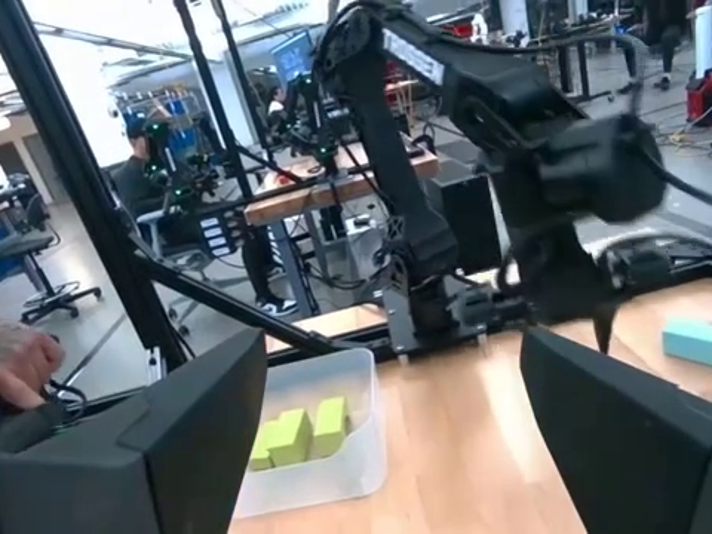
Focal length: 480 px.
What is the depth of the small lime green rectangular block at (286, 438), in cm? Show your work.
Actual size ~ 4.3 cm
Edge pixels: (270, 438), (310, 438)
Apparent size = 310 - 270 = 40 px
Depth = focal length * actual size / apparent size = 480 * 4.3 / 40 = 51.6 cm
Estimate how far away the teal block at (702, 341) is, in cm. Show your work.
Actual size ~ 4.3 cm
Edge pixels: (697, 363), (707, 322)
Apparent size = sqrt((707 - 697)**2 + (363 - 322)**2) = 42 px
Depth = focal length * actual size / apparent size = 480 * 4.3 / 42 = 49.1 cm
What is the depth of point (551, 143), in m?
0.353
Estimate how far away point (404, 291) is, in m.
0.632
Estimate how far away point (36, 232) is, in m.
3.766
